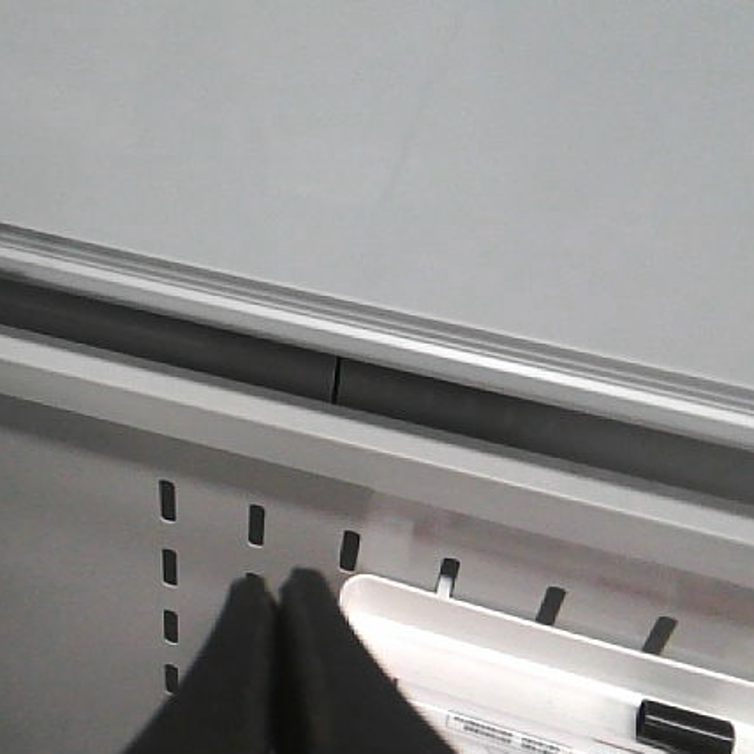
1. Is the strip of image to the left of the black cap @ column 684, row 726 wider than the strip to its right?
Yes
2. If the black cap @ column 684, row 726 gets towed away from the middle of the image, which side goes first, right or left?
Right
